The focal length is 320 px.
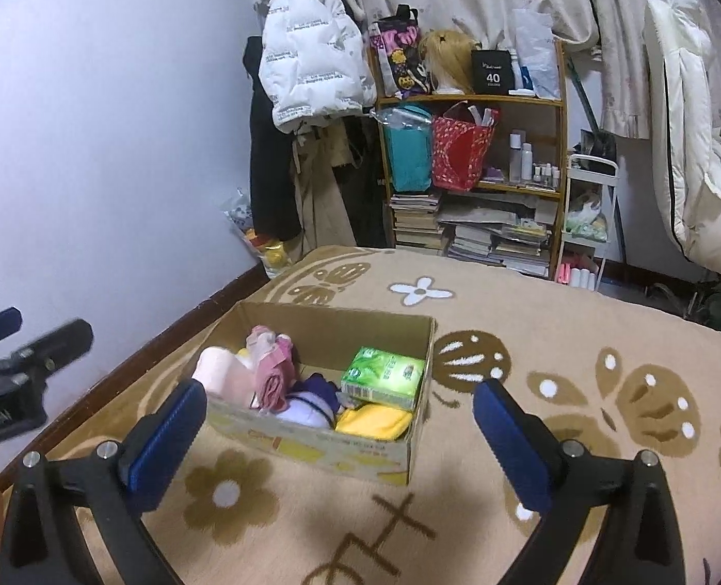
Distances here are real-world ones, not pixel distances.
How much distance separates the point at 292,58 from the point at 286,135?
32.2 centimetres

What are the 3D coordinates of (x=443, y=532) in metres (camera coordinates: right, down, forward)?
(0.083, 0.229, 0.233)

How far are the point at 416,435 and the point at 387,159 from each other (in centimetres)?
111.9

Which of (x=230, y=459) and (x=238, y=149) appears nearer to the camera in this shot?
(x=230, y=459)

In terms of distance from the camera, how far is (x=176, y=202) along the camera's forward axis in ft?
3.524

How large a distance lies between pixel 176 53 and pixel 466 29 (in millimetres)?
1149

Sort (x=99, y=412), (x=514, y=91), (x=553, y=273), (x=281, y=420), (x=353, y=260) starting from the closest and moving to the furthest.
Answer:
(x=281, y=420) < (x=99, y=412) < (x=353, y=260) < (x=514, y=91) < (x=553, y=273)

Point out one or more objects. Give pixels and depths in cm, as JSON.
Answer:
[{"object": "pink plush doll", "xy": [272, 368], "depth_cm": 28.7}, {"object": "green tissue pack", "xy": [383, 370], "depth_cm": 31.1}, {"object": "beige rug", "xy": [548, 360], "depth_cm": 38.1}, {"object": "purple-white plush", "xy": [308, 404], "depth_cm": 31.9}]

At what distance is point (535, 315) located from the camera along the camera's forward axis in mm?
462

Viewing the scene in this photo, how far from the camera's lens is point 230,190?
126.0cm

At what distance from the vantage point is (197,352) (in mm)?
322

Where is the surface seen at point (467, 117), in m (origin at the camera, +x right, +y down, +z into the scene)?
(0.377, -0.595, 0.930)

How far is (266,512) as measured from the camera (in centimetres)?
26.4

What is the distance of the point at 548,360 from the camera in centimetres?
38.1

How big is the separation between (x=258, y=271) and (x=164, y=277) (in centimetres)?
49.4

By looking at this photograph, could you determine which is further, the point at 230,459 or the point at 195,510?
the point at 230,459

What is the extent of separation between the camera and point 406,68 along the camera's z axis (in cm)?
92.7

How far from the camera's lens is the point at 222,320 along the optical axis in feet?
1.183
